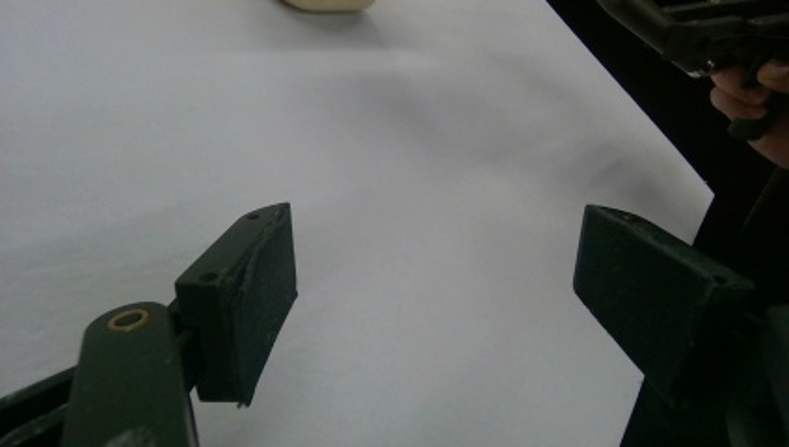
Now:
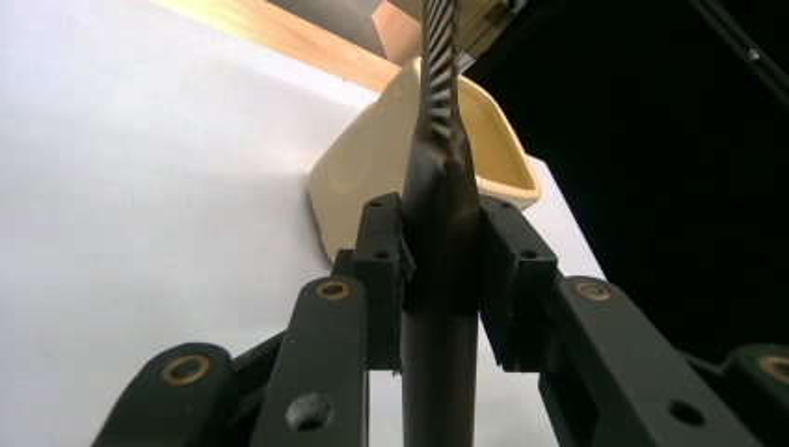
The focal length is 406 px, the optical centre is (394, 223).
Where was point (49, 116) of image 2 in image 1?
out of view
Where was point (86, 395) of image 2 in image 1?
[98, 97]
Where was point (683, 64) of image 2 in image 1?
out of view
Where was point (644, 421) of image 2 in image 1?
on the gripper
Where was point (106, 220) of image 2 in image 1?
out of view
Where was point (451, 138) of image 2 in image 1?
moved
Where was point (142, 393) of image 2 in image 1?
on the gripper
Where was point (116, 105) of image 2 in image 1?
out of view
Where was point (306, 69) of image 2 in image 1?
out of view
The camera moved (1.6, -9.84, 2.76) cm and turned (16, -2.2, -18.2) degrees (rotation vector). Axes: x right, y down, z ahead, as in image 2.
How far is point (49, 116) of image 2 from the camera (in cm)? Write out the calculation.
In image 1: out of view, so can't triangulate
Depth by eye ~ 18.4 cm
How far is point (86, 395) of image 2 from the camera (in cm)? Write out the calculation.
In image 1: (98, 97)
Lens distortion: small
With the camera's turn undone = (98, 97) rotated by (-16, 2.2, 18.2) degrees = (172, 139)
Parallax in y = 139 - 395 = -256 px
Pixels from centre = 139 - 223 = -84 px
Depth = (focal length * move down - pixels from centre * move ahead) / parallax = (406 * (-9.84) - (-84) * 2.76) / (-256) = (-3995.04 - (-231.84)) / (-256) = -3763.2 / (-256) = 14.7 cm
